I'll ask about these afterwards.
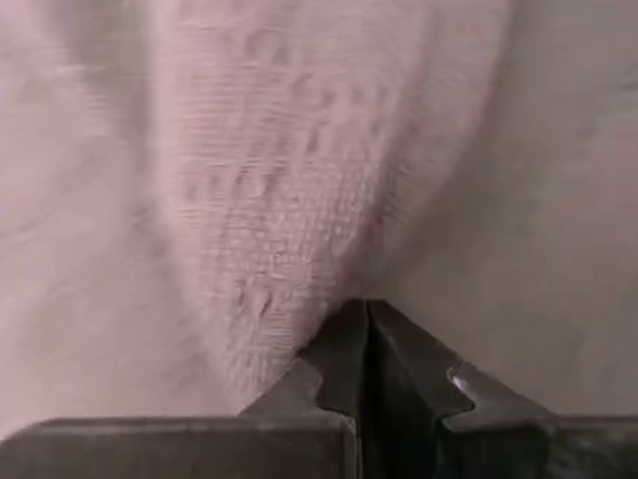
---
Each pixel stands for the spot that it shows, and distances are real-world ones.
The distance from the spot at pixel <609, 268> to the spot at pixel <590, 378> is 28 mm.
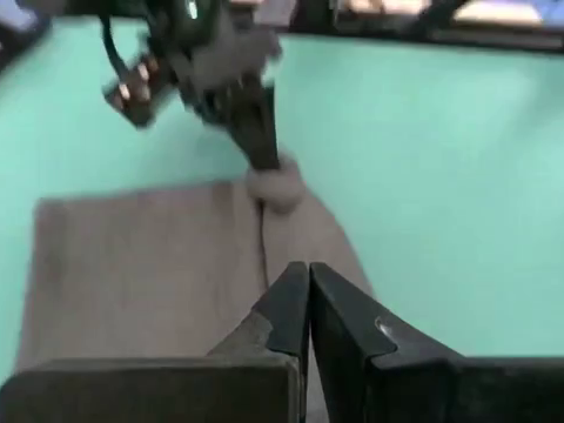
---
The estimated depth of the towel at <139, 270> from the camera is 273 mm.
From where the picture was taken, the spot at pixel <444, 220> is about 319 mm away.
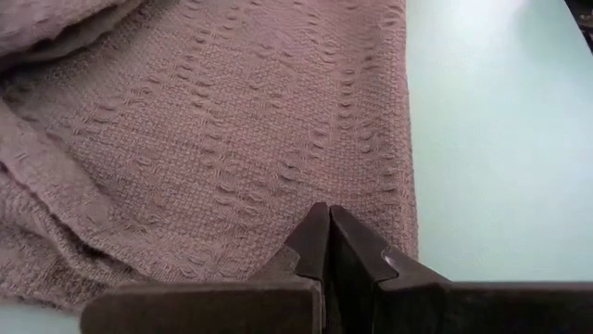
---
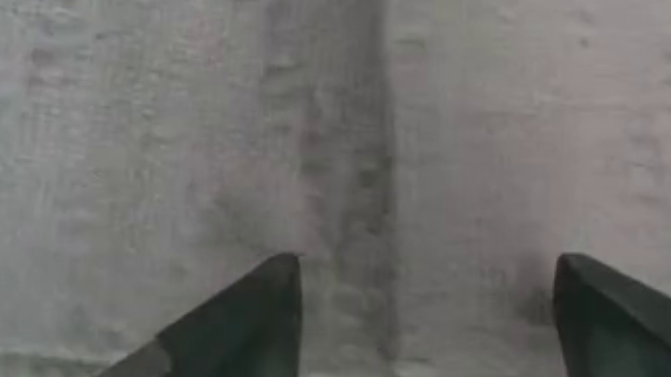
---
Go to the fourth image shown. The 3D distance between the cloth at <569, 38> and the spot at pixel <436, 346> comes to 60 mm.
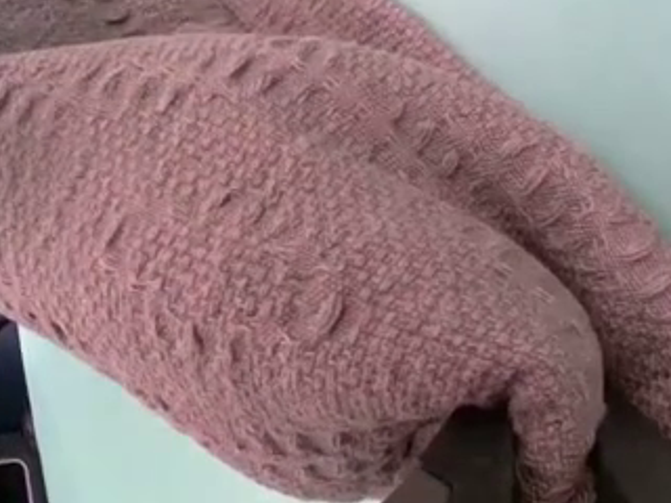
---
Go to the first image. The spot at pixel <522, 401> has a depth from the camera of 62 mm.
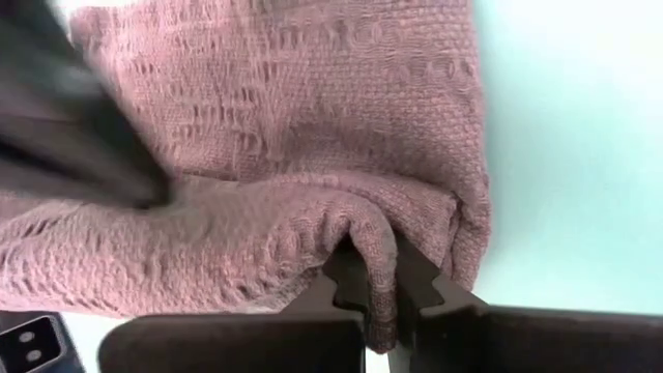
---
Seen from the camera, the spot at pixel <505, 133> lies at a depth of 121 mm.
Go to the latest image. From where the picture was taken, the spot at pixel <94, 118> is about 87 mm away.
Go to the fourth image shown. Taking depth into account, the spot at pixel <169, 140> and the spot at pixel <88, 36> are 22 mm apart.
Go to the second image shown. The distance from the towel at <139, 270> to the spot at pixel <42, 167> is 160 mm.
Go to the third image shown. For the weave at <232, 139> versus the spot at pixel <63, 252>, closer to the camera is the spot at pixel <63, 252>.
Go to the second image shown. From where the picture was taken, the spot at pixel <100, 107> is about 404 mm away.
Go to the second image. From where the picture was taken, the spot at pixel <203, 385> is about 35 mm away.
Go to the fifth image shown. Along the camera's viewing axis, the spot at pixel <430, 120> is 123 mm out.
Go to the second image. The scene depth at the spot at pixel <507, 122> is 411 mm.
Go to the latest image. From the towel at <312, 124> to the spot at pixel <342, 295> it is 86 mm.
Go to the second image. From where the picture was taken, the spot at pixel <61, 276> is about 268 mm away.
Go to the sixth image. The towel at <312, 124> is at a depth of 135 mm.
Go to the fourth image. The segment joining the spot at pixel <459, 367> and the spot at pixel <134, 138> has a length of 66 mm.
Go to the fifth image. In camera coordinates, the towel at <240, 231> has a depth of 116 mm.
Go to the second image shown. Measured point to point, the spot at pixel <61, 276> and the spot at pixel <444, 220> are 301 mm apart.
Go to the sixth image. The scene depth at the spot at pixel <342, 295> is 64 mm.
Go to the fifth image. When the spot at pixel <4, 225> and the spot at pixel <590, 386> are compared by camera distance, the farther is the spot at pixel <4, 225>.
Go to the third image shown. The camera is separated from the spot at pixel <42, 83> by 127 mm.
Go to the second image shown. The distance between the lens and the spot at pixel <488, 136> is 395 mm.
